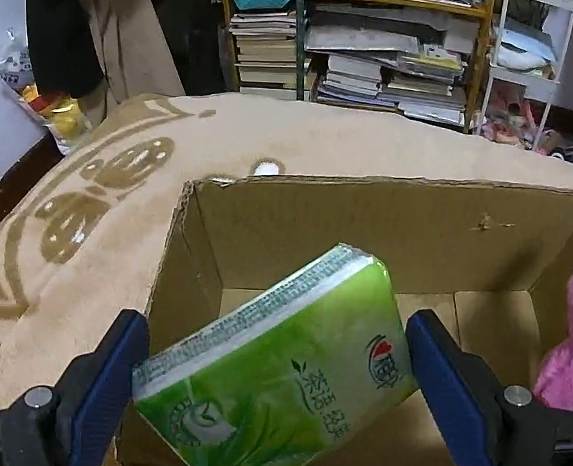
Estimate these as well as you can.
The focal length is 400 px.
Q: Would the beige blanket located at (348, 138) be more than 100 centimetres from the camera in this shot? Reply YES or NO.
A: NO
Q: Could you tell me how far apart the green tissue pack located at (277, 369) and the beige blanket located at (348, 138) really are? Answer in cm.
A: 35.9
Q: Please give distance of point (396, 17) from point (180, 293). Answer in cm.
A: 97.7
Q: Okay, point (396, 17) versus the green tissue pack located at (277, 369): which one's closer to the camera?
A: green tissue pack located at (277, 369)
